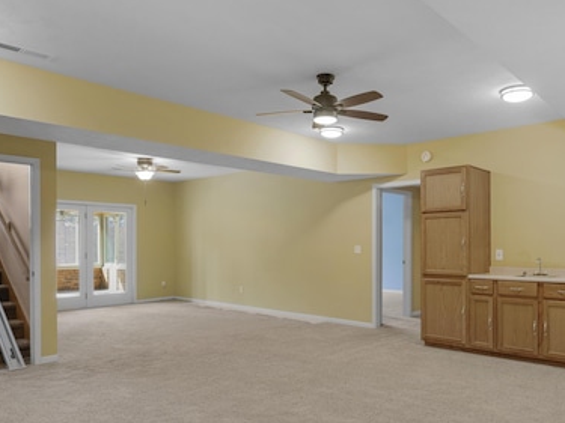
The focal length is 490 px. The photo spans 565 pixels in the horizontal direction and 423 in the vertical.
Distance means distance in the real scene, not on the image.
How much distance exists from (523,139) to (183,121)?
388cm

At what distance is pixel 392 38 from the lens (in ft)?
11.1

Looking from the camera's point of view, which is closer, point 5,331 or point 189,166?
point 5,331

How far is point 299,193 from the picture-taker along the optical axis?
27.5 feet

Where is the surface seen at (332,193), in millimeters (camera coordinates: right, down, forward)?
(820, -283, 7874)

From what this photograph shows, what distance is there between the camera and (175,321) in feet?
26.3

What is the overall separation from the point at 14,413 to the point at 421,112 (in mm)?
4539

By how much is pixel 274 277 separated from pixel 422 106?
15.4 feet

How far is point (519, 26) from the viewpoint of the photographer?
229 centimetres

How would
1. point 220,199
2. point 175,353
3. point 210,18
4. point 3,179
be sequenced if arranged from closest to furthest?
point 210,18 → point 175,353 → point 3,179 → point 220,199

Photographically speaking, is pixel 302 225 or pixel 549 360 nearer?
pixel 549 360

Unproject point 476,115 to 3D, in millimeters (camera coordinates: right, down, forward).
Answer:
(2117, -1044, 5205)

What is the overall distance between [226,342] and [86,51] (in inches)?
150

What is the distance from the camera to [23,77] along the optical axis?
413cm

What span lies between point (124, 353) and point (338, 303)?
3.30 m

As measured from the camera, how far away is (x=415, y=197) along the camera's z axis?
8.59m

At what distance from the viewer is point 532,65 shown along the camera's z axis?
2.77 metres

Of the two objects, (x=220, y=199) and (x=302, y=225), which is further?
(x=220, y=199)

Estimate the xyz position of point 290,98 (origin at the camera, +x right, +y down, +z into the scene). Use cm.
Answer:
(9, -109, 485)

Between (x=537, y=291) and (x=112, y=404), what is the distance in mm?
4167

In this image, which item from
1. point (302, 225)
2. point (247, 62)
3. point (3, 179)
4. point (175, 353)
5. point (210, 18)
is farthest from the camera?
point (302, 225)

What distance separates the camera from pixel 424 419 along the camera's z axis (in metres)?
3.39

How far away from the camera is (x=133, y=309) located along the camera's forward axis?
9.53m
